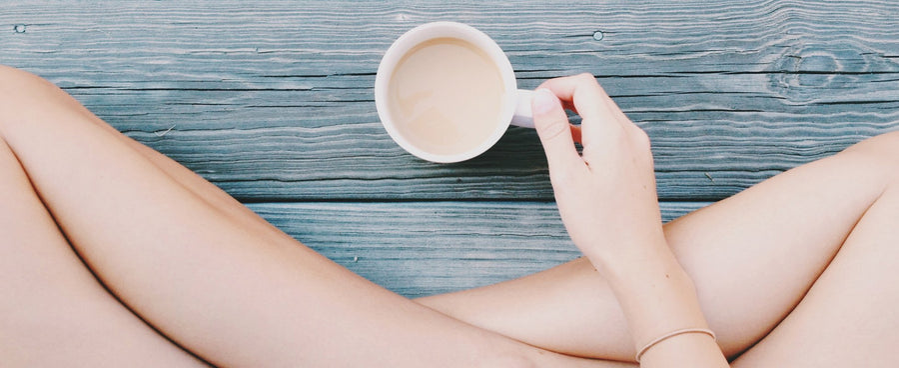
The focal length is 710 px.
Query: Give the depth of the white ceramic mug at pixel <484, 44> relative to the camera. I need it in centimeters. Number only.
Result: 48.4
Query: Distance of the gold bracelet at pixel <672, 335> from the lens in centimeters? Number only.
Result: 41.2
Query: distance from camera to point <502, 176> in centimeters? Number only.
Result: 57.5
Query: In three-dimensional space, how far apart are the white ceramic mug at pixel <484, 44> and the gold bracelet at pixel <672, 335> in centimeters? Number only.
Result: 22.4
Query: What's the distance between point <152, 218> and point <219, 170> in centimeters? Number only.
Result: 13.7
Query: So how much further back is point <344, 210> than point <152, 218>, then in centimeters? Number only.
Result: 13.4
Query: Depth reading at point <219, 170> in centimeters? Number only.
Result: 57.8
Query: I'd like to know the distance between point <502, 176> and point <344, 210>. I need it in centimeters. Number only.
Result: 13.3
